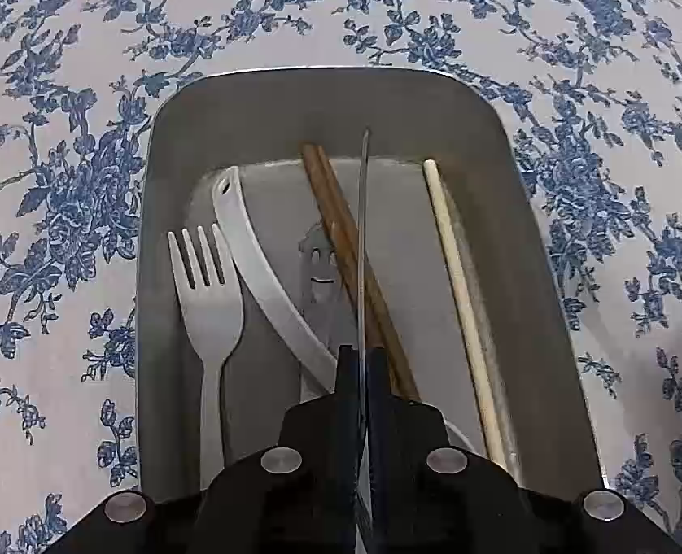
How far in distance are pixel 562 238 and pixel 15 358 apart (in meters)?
0.240

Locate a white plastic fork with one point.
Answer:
(208, 302)

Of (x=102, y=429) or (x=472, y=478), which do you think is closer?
(x=472, y=478)

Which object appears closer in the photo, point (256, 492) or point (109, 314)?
point (256, 492)

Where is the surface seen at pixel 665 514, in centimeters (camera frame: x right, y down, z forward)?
(13.5, 10.4, 16.2)

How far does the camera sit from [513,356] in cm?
17.3

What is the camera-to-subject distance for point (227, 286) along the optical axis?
181 millimetres

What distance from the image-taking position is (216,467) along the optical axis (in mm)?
157

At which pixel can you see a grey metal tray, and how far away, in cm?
(330, 84), 17.6 cm

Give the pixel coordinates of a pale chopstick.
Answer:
[457, 271]

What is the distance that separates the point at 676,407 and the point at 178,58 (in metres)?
0.300

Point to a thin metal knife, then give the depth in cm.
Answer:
[363,238], 19.4 cm

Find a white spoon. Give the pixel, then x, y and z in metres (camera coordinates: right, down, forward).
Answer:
(257, 271), at (-0.028, -0.002, 0.168)

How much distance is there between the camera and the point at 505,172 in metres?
0.167

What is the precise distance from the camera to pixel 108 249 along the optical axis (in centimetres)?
19.0

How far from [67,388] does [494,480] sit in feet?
0.513

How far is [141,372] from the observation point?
125mm

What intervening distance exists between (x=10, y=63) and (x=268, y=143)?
186mm

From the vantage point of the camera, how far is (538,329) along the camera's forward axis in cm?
15.4

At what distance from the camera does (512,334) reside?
173 mm

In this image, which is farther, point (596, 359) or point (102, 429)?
point (596, 359)

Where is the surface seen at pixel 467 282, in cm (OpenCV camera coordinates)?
(5.1, 0.3, 19.9)
